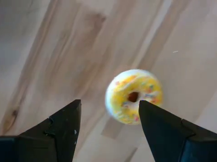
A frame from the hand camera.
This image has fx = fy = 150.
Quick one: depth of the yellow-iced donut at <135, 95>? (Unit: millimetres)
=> about 139 mm
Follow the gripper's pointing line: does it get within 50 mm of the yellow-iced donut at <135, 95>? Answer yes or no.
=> yes
